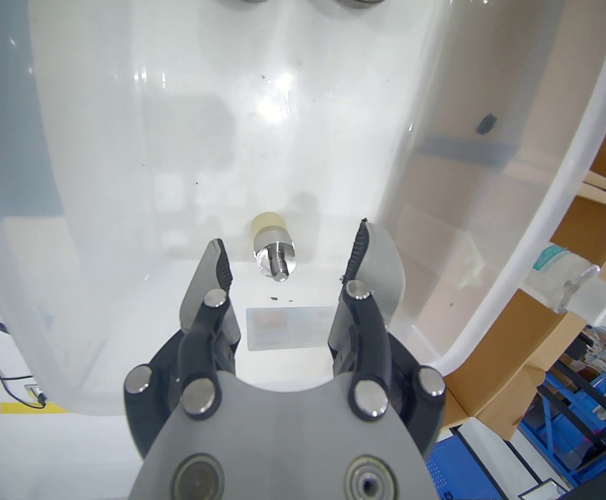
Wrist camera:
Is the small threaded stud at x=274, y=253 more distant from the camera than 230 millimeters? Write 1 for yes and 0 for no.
0

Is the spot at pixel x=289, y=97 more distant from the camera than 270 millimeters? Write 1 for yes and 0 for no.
0

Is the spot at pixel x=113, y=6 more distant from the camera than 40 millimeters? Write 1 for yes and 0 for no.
1

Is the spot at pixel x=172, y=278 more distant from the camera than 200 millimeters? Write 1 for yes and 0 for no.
0

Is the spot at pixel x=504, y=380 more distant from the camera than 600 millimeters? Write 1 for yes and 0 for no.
0

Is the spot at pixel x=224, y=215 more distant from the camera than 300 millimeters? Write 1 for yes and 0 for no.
0

